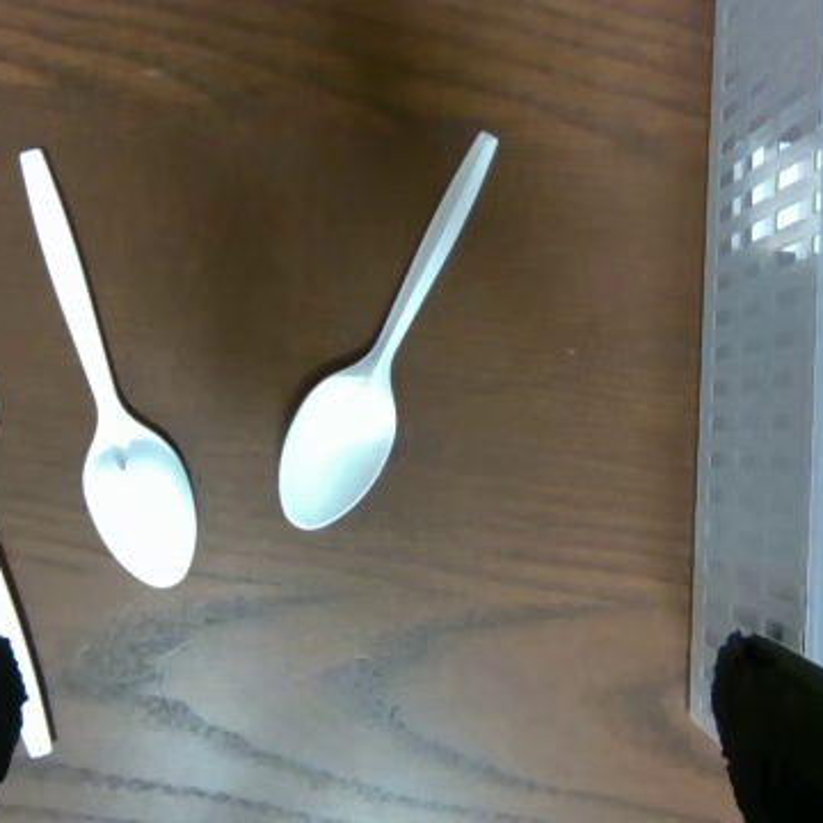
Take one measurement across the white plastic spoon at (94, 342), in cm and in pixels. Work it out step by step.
Actual size ≈ 17.0 cm
Endpoints: (40, 151), (165, 587)
Size in the image = sqrt((165 - 40)^2 + (587 - 151)^2) = 454 px
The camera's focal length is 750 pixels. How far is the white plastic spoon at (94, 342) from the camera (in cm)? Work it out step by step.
Distance from the camera = focal length * actual size / size in the image = 750 * 17.0 / 454 = 28.1 cm
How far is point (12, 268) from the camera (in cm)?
27.6
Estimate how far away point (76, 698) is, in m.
0.27
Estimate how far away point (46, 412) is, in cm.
27.6
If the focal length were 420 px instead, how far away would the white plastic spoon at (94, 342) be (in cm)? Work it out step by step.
Distance from the camera = focal length * actual size / size in the image = 420 * 17.0 / 454 = 15.7 cm
